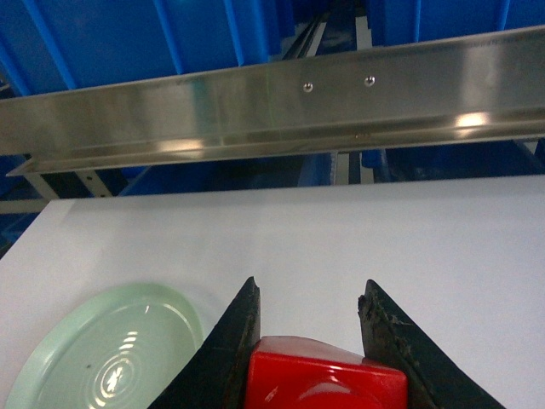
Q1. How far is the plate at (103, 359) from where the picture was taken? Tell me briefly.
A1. The camera is separated from the plate at (103, 359) by 31.9 centimetres.

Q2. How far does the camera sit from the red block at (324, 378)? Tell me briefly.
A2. In camera coordinates, the red block at (324, 378) has a depth of 6.8 centimetres.

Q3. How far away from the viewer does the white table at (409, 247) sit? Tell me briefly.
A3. The white table at (409, 247) is at a depth of 35.5 centimetres.

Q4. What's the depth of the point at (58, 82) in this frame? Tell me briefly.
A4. The distance between the lens and the point at (58, 82) is 36.8 centimetres.

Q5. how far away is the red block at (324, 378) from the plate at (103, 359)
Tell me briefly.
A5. Straight-line distance, the plate at (103, 359) to the red block at (324, 378): 32.4 centimetres.

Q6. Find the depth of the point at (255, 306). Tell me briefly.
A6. From the viewpoint of this photo, the point at (255, 306) is 8.5 centimetres away.

